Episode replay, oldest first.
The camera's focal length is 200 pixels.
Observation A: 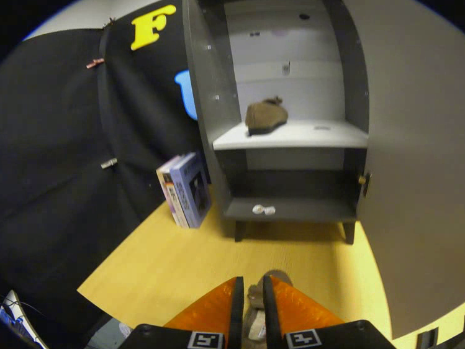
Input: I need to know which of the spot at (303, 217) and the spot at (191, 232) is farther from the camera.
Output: spot at (191, 232)
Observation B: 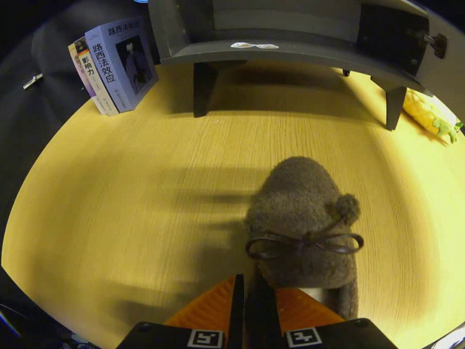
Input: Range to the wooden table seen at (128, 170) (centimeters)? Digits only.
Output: 24.5
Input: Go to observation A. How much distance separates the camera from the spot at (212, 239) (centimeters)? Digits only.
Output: 57.3
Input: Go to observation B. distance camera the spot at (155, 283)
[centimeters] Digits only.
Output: 16.3
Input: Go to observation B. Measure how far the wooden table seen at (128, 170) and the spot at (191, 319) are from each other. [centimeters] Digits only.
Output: 22.4
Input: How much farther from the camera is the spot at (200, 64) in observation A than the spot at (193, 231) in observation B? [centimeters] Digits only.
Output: 18.9
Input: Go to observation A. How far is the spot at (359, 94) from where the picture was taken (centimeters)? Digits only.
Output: 37.1
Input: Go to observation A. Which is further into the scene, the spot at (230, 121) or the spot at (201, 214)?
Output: spot at (201, 214)
